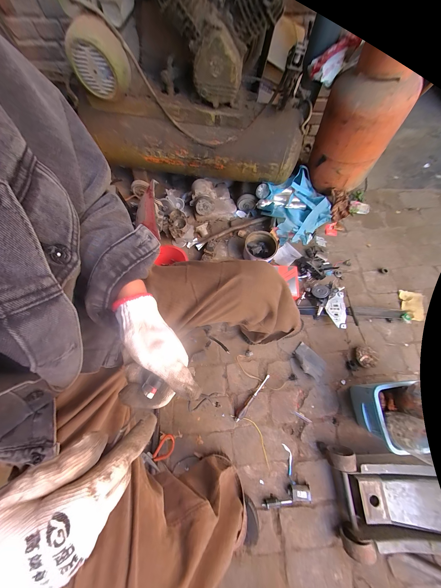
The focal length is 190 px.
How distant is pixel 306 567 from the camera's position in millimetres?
595

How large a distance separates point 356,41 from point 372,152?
505 mm

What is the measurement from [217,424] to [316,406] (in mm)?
390

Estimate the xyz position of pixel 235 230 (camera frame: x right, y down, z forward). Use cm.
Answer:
(7.8, -33.6, 101.8)

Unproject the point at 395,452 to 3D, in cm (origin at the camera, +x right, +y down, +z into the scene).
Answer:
(52.4, 47.3, 57.7)

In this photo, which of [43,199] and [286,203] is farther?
[286,203]

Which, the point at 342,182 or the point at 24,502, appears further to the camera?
the point at 342,182

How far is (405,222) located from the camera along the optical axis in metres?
1.07

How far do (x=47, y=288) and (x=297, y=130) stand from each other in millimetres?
1079

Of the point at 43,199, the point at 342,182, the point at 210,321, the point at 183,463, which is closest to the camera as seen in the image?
the point at 43,199

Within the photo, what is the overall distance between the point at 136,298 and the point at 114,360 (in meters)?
0.21

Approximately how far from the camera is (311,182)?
1076 millimetres

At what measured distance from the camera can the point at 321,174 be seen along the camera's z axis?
3.345 feet

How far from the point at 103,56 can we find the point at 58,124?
0.63m

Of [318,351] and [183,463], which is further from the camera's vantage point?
[318,351]

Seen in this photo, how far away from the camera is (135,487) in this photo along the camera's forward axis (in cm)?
33.2

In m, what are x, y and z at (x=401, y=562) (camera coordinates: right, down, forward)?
(0.547, 0.811, 0.582)

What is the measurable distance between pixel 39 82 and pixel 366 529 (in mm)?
1166

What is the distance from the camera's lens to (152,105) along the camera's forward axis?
69.1 centimetres

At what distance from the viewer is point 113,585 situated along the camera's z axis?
0.26 metres

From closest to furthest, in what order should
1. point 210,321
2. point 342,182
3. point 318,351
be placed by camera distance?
point 210,321
point 318,351
point 342,182

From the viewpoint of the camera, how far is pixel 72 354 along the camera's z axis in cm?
17.5

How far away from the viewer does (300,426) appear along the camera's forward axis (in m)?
0.73
